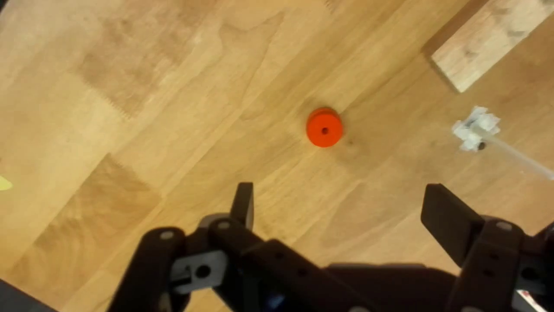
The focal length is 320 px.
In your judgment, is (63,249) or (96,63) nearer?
(96,63)

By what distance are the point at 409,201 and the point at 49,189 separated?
16.18 inches

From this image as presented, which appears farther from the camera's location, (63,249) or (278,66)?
(63,249)

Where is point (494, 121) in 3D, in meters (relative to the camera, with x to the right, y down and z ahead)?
(0.238, -0.040, 0.350)

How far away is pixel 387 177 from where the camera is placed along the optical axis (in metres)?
0.368

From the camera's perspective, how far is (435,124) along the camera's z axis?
34.9 cm

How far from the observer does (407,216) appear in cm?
38.6

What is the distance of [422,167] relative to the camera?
365 millimetres

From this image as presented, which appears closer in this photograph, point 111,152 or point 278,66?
point 278,66

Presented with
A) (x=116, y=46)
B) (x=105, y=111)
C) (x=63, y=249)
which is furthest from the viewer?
(x=63, y=249)

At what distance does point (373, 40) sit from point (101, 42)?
26.5 centimetres

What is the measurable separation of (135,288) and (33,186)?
0.353m

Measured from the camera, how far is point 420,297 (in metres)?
0.084

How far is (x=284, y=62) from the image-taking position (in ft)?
1.049

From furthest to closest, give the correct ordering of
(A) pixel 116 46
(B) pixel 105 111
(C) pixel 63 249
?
1. (C) pixel 63 249
2. (B) pixel 105 111
3. (A) pixel 116 46

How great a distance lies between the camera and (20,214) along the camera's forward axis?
1.183 feet

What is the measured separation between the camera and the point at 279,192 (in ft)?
1.203

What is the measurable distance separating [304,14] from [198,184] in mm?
211

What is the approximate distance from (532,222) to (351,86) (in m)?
0.295

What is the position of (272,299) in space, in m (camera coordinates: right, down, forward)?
(-0.002, 0.046, 0.102)

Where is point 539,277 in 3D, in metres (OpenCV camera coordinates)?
(0.092, 0.042, 0.112)

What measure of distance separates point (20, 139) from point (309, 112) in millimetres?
304

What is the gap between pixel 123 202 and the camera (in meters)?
0.361
